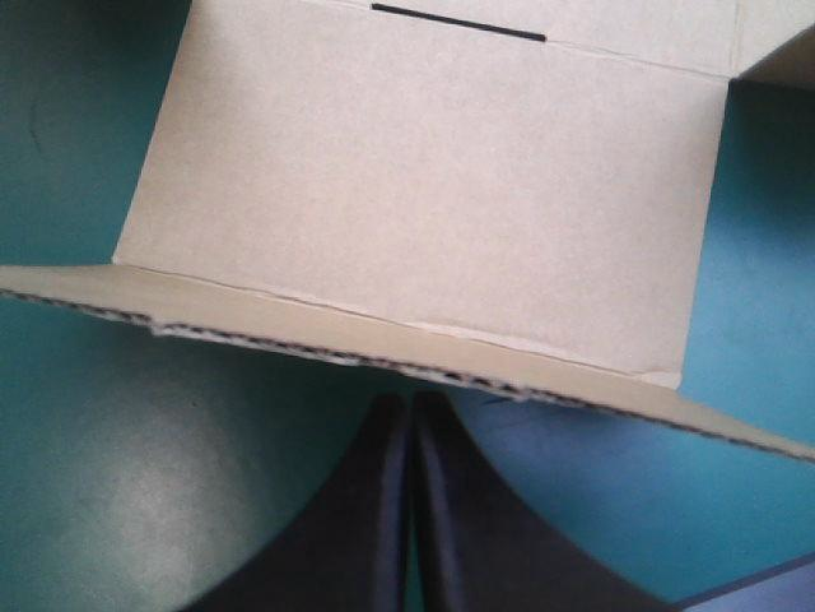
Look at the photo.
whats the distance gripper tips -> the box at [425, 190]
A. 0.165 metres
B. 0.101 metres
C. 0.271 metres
B
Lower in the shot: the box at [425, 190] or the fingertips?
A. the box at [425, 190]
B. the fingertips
B
